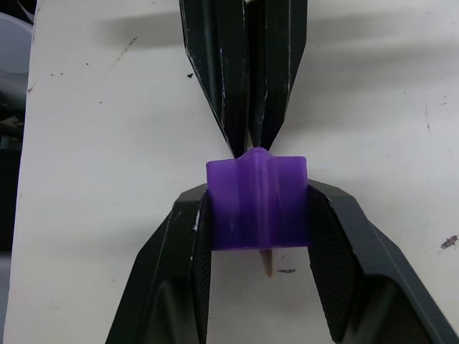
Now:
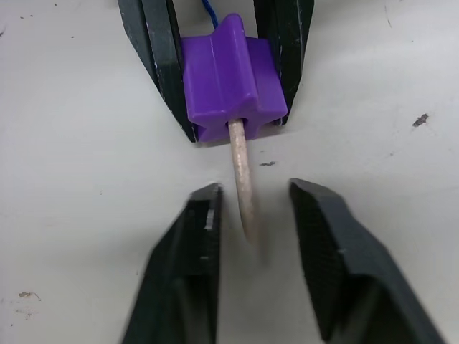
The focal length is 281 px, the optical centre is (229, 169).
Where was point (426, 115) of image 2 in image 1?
[455, 237]
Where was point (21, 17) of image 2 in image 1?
[52, 74]
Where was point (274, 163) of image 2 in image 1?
[293, 270]
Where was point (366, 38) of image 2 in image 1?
[403, 142]
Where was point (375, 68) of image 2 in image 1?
[408, 177]
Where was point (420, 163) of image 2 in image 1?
[445, 291]
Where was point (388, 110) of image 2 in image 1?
[417, 226]
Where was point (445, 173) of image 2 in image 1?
out of view
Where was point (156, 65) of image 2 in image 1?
moved
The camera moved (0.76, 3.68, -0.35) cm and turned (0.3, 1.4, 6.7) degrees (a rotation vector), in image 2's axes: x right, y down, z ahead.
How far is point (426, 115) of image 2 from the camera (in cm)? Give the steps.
Same point in image 1: (455, 237)
Lens distortion: small
Without the rotation = (455, 237) rotated by (-0.3, -1.4, -6.7) degrees = (450, 211)
Shift in y = 211 - 115 = 96 px
Pixels from centre = 211 - 169 = 42 px
Depth = (focal length * move down - pixels from centre * move ahead) / shift = (281 * 3.68 - 42 * (-0.35)) / 96 = (1034.08 - (-14.7)) / 96 = 1048.78 / 96 = 10.9 cm
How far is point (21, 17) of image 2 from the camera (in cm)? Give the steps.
Same point in image 1: (52, 74)
Lens distortion: small
Without the rotation = (52, 74) rotated by (-0.3, -1.4, -6.7) degrees = (33, 96)
Shift in y = 96 - 17 = 79 px
Pixels from centre = 96 - 169 = -73 px
Depth = (focal length * move down - pixels from centre * move ahead) / shift = (281 * 3.68 - (-73) * (-0.35)) / 79 = (1034.08 - 25.55) / 79 = 1008.53 / 79 = 12.8 cm
